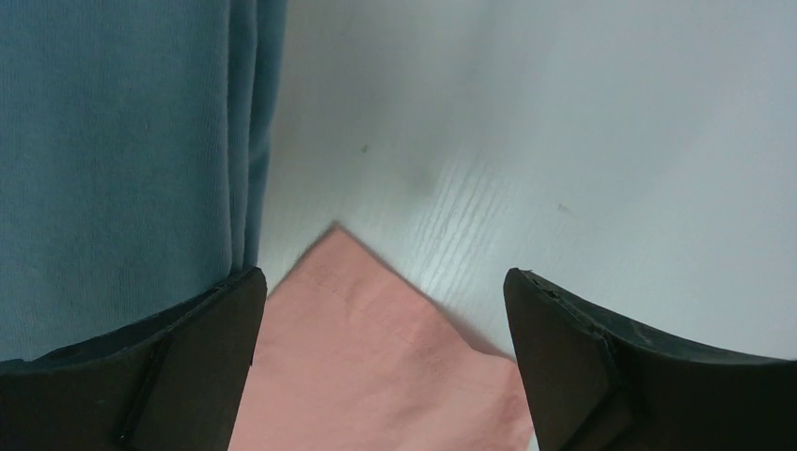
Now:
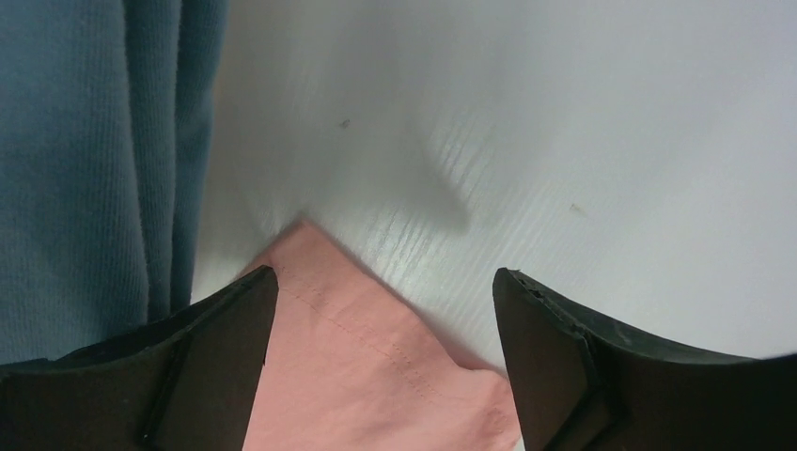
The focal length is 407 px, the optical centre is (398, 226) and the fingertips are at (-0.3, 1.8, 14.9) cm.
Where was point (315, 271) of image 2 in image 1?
[347, 268]
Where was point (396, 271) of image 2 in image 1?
[413, 267]
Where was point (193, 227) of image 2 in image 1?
[257, 228]
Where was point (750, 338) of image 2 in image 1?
[756, 336]
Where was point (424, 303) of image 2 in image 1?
[440, 296]
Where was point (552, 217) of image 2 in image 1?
[543, 216]
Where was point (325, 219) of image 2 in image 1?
[354, 225]
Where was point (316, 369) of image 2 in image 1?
[351, 357]
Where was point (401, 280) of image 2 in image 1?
[419, 275]
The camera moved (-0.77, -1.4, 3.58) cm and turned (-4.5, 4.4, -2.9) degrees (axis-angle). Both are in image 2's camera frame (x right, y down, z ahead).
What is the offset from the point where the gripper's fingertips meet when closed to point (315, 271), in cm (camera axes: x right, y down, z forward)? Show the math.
In image 1: (347, 268)
Lens distortion: small
With the camera's turn undone = (347, 268) rotated by (4.5, -4.4, 2.9) degrees = (314, 233)
Disparity in y = 233 − 271 = -38 px
Pixels from centre = 233 − 226 = 7 px
Depth = (focal length × move down − pixels from centre × move ahead) ÷ disparity = (407 × (-1.4) − 7 × 3.58) ÷ (-38) = (-569.8 − 25.06) ÷ (-38) = -594.86 ÷ (-38) = 15.7 cm
Right of the camera = (x − centre x) × depth ÷ focal length = (315 − 398) × 15.7 ÷ 407 = -3.2 cm
Down from the camera = (y − centre y) × depth ÷ focal length = (271 − 226) × 15.7 ÷ 407 = 1.7 cm
Offset = (right, down, depth) − fingertips = (-3.2, 1.7, 15.7) − (-0.3, 1.8, 14.9) = (-2.9, -0.1, 0.8) cm
Would the fingertips close on that exact spot? maybe
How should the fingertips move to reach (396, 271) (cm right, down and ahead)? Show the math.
In image 1: (413, 267)
Lens distortion: small
With the camera's turn undone = (413, 267) rotated by (4.5, -4.4, 2.9) degrees = (380, 235)
Disparity in y = 235 − 271 = -36 px
Pixels from centre = 235 − 226 = 9 px
Depth = (focal length × move down − pixels from centre × move ahead) ÷ disparity = (407 × (-1.4) − 9 × 3.58) ÷ (-36) = (-569.8 − 32.22) ÷ (-36) = -602.02 ÷ (-36) = 16.7 cm
Right of the camera = (x − centre x) × depth ÷ focal length = (396 − 398) × 16.7 ÷ 407 = -0.1 cm
Down from the camera = (y − centre y) × depth ÷ focal length = (271 − 226) × 16.7 ÷ 407 = 1.8 cm
Offset = (right, down, depth) − fingertips = (-0.1, 1.8, 16.7) − (-0.3, 1.8, 14.9) = (0.2, 0.0, 1.8) cm
Would the fingertips close on that exact spot? maybe
